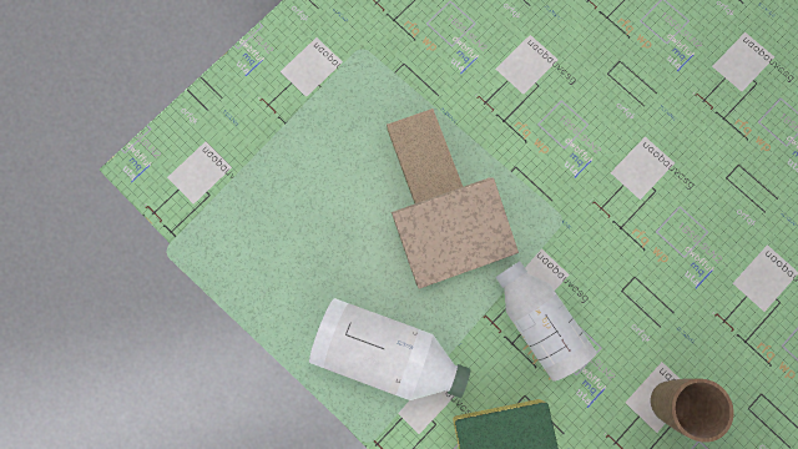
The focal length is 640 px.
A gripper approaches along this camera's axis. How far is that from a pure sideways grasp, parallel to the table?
80 deg
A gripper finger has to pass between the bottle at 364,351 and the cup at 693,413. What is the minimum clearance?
18 cm
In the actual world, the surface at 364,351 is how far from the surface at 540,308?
17 cm
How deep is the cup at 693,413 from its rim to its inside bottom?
7 cm
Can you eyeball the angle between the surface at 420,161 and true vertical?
90 deg
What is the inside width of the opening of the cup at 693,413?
5 cm
